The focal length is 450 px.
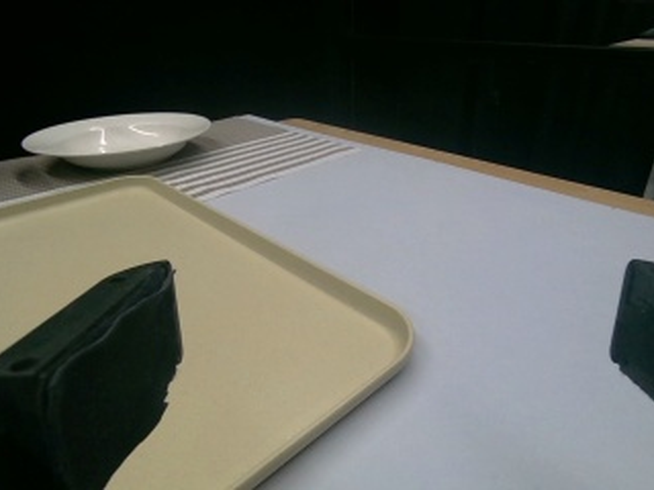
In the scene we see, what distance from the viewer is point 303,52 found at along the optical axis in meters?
1.08

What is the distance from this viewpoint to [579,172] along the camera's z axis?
4.882 feet

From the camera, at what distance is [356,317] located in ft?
0.86

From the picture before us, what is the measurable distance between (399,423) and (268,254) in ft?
0.55

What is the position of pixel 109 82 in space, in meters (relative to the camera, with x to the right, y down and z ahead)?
(-0.354, -0.266, 0.745)

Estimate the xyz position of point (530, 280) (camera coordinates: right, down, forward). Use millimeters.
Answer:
(140, 25, 296)

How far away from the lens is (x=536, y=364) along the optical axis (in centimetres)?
22.7

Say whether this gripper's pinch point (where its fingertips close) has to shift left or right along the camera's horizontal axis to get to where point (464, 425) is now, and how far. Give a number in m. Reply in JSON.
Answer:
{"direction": "right", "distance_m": 0.046}

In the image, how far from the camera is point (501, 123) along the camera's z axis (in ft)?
4.87

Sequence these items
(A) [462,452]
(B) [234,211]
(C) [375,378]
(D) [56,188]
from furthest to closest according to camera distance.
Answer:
(D) [56,188] > (B) [234,211] > (C) [375,378] > (A) [462,452]

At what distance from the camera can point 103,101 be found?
74.4 cm

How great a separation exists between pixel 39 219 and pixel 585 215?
1.597 ft

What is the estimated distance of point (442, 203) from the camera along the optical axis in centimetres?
41.7

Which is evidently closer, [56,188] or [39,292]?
[39,292]

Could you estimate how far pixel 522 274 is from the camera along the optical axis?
11.93 inches

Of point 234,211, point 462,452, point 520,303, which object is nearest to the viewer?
point 462,452

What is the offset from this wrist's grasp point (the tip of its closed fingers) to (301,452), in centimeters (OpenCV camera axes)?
(-2.6, 8.1, 7.6)

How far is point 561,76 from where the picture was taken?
138.1cm

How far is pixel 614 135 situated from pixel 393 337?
60.29 inches

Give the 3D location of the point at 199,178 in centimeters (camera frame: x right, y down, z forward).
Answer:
(-13.9, -7.3, 49.6)

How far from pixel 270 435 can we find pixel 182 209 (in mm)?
272

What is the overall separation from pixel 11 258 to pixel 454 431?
338mm

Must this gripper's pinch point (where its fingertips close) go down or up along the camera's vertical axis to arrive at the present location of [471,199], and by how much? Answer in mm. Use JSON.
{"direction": "up", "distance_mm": 51}

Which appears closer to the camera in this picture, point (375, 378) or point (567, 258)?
point (375, 378)

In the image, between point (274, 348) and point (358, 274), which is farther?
point (358, 274)

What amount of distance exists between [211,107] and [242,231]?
0.64m

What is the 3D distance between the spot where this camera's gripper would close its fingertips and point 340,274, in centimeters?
20.0
